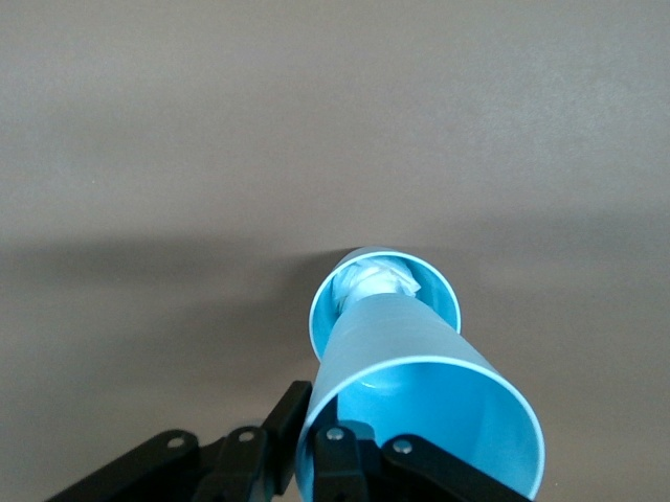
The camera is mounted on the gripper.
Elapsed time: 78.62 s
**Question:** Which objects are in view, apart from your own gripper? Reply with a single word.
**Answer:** Cups

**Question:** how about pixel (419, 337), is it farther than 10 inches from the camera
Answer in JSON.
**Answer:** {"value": false}

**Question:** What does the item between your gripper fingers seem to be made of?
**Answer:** It seems to be made of smooth plastic.

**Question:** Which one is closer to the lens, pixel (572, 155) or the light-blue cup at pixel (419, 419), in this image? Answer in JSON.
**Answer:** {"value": "light-blue cup at pixel (419, 419)"}

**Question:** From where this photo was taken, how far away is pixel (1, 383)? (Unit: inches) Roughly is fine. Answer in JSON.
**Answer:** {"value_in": 12}

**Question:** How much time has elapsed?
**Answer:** 78.62 seconds

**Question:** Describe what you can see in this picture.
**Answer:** A black gripper holds a light-blue cup in front of another light-blue cup with some pale, crumpled material inside, against a plain greyish-brown surface.

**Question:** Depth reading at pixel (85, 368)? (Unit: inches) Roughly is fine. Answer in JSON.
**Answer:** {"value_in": 12}

